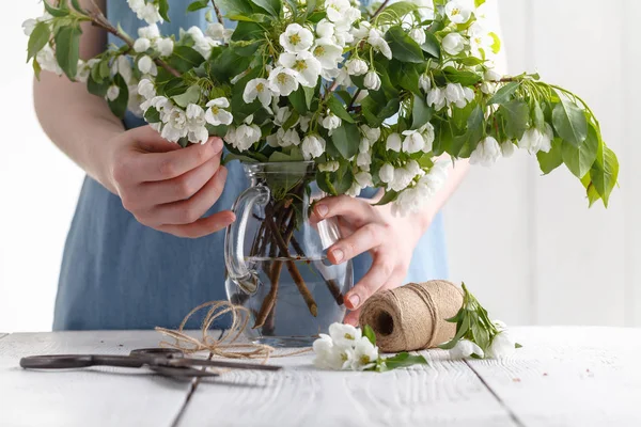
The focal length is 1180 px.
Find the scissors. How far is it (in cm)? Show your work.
Pixel: (140, 359)
Endpoints: (20, 359), (279, 367)
Apparent size = √((279 - 20)² + (367 - 359)²) = 259 px
Actual size ≈ 19.8 cm
Distance from the camera = focal length × actual size / apparent size = 1180 × 19.8 / 259 = 90.2 cm
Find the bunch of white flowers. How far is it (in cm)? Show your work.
Pixel: (356, 351)
Endpoints: (314, 344), (425, 363)
Apparent size = √((425 - 314)² + (363 - 344)²) = 113 px
Actual size ≈ 8.7 cm
Distance from the camera = focal length × actual size / apparent size = 1180 × 8.7 / 113 = 90.8 cm
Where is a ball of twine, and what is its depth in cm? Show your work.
Pixel: (412, 315)
Endpoints: (361, 325), (462, 303)
Apparent size = √((462 - 361)² + (325 - 303)²) = 103 px
Actual size ≈ 8.6 cm
Distance from the camera = focal length × actual size / apparent size = 1180 × 8.6 / 103 = 98.5 cm
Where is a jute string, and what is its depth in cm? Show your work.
Pixel: (224, 339)
Endpoints: (157, 327), (309, 349)
Apparent size = √((309 - 157)² + (349 - 327)²) = 154 px
Actual size ≈ 12.9 cm
Distance from the camera = focal length × actual size / apparent size = 1180 × 12.9 / 154 = 98.8 cm
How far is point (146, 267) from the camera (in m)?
1.328
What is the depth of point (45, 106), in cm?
129.8
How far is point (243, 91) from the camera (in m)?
0.895
